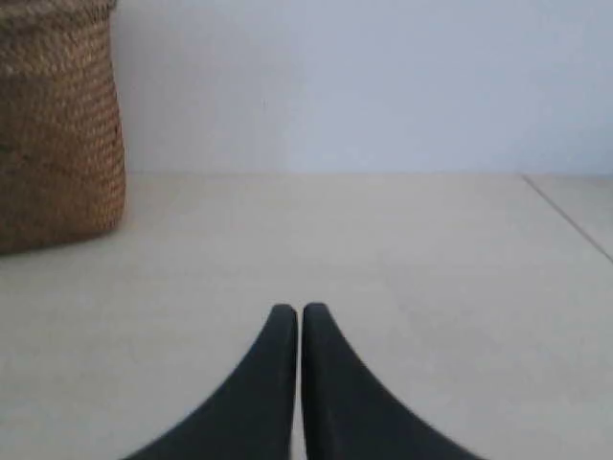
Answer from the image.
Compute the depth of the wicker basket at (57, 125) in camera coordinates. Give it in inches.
17.7 inches

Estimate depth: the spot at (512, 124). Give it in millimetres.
682 millimetres

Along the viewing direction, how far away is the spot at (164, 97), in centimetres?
63.9 centimetres

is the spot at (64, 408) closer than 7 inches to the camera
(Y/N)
N

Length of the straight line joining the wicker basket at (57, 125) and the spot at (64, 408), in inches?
10.1 inches

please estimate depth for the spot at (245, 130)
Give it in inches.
26.3 inches

